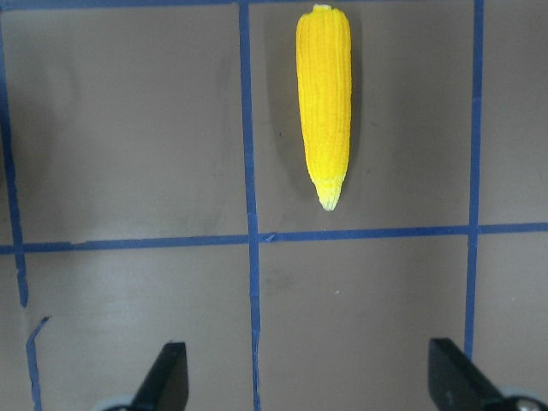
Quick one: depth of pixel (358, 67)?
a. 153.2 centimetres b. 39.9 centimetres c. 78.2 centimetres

b. 39.9 centimetres

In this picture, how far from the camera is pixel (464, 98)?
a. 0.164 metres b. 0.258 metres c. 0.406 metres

c. 0.406 metres

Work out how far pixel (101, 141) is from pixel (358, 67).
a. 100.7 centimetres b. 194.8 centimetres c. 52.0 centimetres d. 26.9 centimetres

d. 26.9 centimetres

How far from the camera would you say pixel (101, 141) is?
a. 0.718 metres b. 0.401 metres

b. 0.401 metres

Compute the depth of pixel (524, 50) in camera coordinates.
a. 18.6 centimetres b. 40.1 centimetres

b. 40.1 centimetres

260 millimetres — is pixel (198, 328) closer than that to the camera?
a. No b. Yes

a. No

